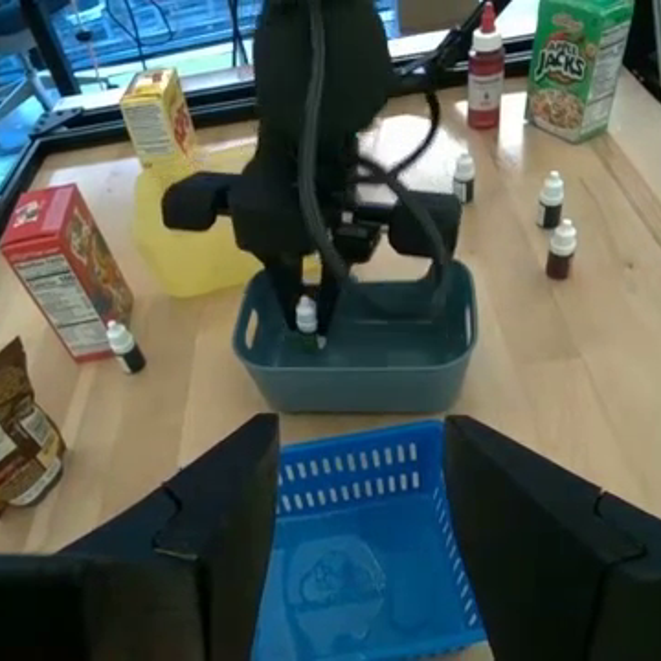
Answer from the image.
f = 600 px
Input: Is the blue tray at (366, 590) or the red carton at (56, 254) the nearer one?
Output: the blue tray
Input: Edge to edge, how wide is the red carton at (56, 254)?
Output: 7.0cm
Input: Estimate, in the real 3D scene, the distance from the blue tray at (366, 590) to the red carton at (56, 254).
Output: 29.5cm
